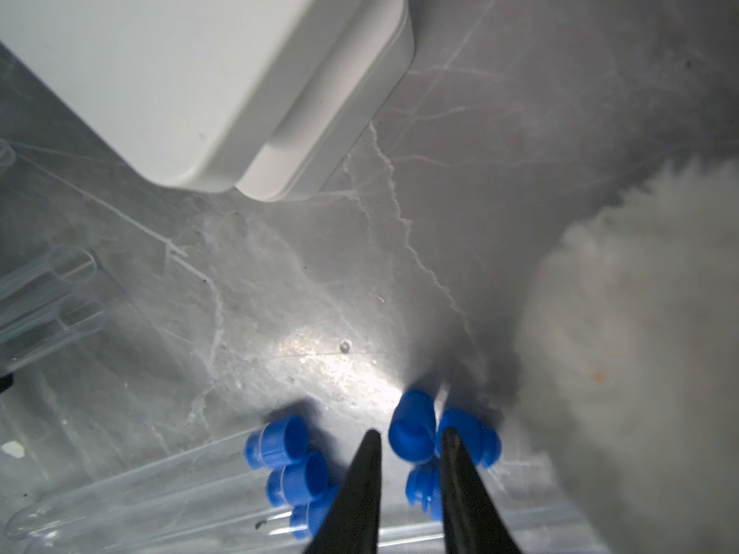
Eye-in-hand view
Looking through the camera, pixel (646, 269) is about 8.9 cm away.
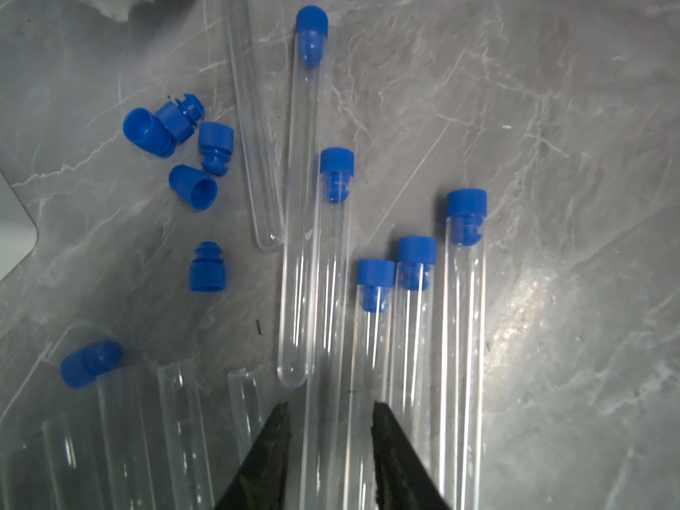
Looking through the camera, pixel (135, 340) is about 14.0 cm away.
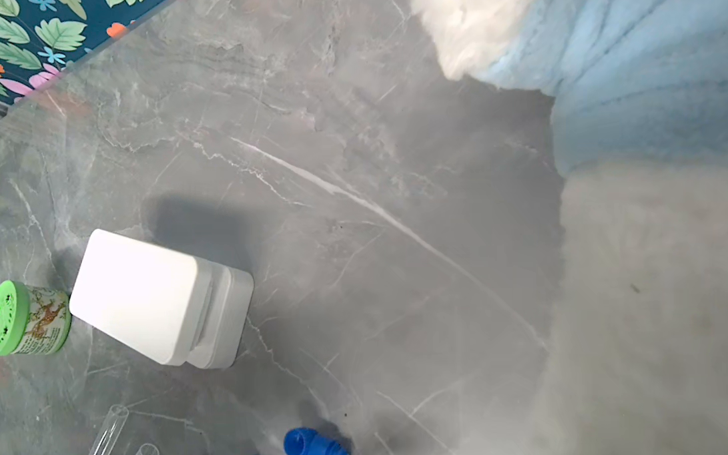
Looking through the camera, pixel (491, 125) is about 25.7 cm away.
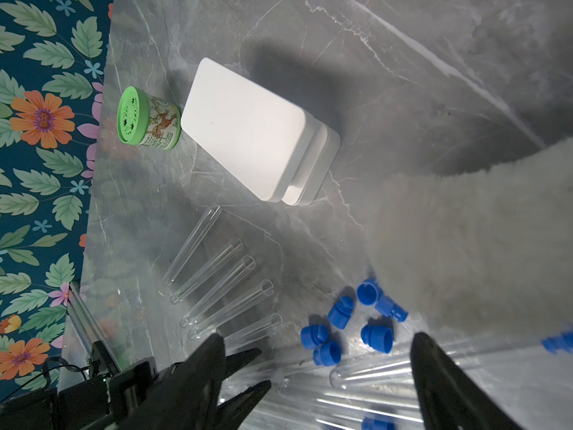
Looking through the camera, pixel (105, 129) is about 53.8 cm away.
